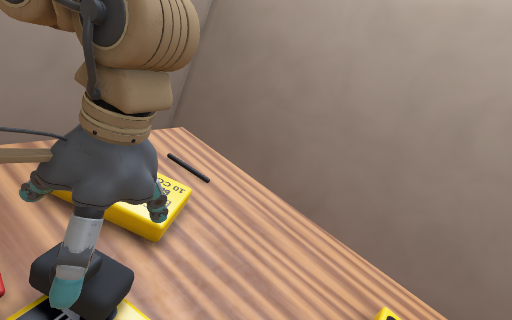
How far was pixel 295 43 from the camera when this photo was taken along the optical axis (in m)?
2.076

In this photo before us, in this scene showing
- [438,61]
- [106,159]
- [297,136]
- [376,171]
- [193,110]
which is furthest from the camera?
[193,110]

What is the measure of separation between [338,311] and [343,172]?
5.002ft

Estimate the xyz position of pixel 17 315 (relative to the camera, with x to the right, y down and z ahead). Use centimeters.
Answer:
(-29.6, 19.3, 34.1)

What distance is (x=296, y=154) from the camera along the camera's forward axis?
2.227 metres

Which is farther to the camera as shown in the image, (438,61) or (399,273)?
(399,273)

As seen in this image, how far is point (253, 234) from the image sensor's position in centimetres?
75.3

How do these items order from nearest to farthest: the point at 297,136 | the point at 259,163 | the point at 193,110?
1. the point at 297,136
2. the point at 259,163
3. the point at 193,110

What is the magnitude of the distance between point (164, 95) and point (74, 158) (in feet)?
0.300

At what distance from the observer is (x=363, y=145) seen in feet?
6.475

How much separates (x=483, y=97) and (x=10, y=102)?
2.739 meters

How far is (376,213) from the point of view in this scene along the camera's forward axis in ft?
6.603

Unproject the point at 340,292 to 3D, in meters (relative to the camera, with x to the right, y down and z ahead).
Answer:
(0.217, 0.340, 0.705)

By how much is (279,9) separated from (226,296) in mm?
2104

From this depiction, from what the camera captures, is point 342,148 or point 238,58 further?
point 238,58

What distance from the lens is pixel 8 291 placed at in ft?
1.316

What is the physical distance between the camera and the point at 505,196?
1646 mm

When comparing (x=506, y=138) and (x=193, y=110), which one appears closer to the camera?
(x=506, y=138)

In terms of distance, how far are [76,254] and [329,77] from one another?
6.627 feet

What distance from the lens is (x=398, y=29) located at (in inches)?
69.05

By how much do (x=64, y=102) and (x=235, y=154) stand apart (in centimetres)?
132.1

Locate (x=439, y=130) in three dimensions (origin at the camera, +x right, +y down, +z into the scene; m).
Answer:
(1.164, -0.187, 1.744)

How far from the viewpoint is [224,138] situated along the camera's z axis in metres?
2.532
